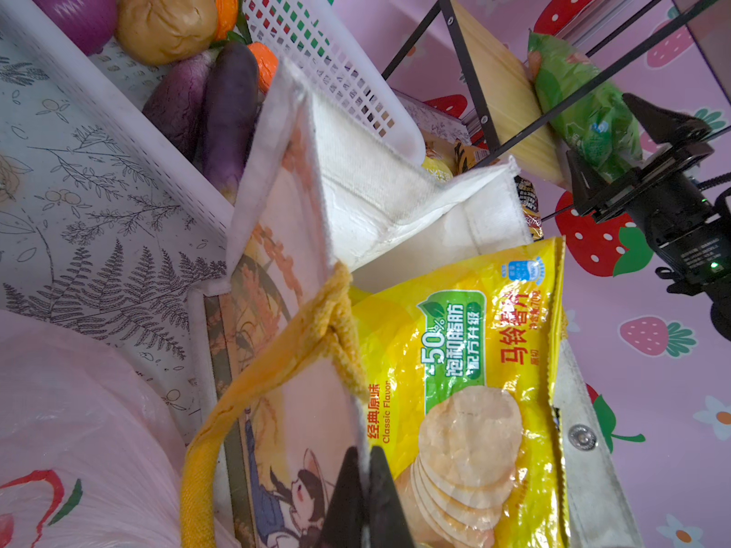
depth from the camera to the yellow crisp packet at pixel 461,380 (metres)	0.156
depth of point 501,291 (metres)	0.159
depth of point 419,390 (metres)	0.155
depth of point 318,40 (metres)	0.354
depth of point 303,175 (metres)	0.097
